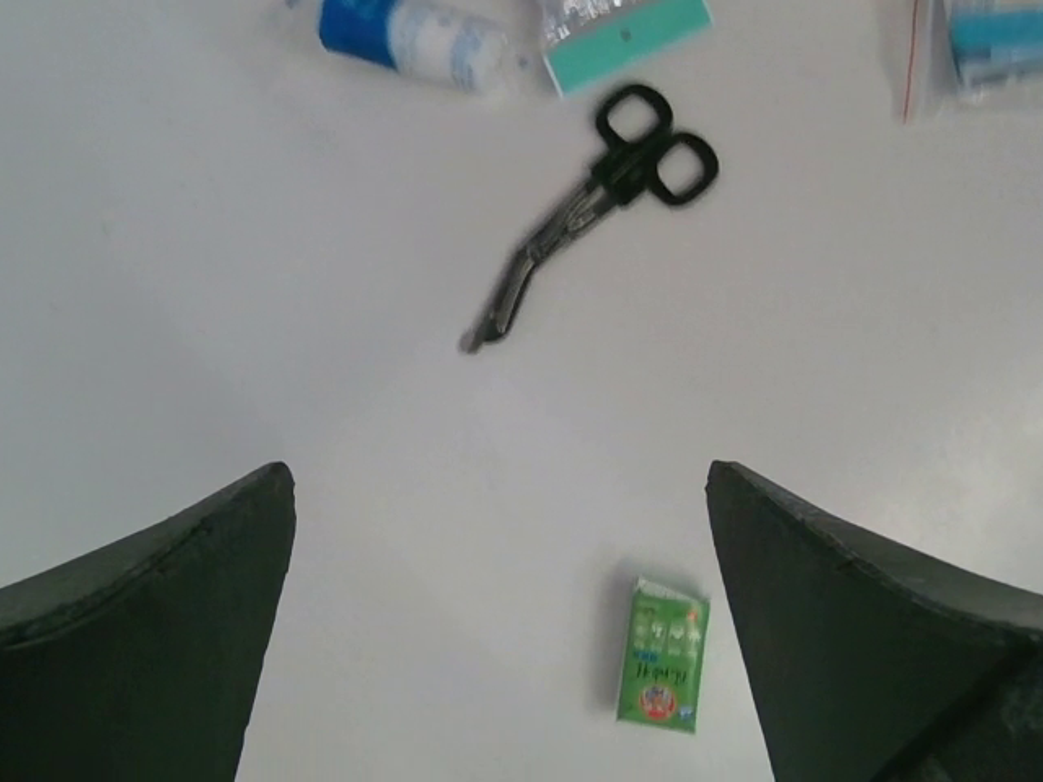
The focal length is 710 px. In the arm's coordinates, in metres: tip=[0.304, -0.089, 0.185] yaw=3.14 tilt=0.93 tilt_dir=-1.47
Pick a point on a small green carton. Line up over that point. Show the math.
Small green carton: at (660, 676)
Spot straight below the gripper: (557, 449)
Gap right in the image ≈ 0.044 m
Gap up in the image ≈ -0.096 m
Image right, in the arm's axes = (cos(yaw), sin(yaw)) = (cos(3.14), sin(3.14)) = (-1.000, 0.002)
Image up, in the arm's axes = (-sin(yaw), cos(yaw)) = (-0.002, -1.000)
Move = gap right × image right + gap up × image up = 0.044 × (-1.000, 0.002) + (-0.096) × (-0.002, -1.000) = (-0.044, 0.096) m
Goal = tip + move = (0.304, -0.089) + (-0.044, 0.096) = (0.260, 0.007) m
Distance to move = √((-0.044)² + 0.096²) = 0.106 m
Already lined up (within 0.02 m)? 0.106 ≥ 0.02, so no
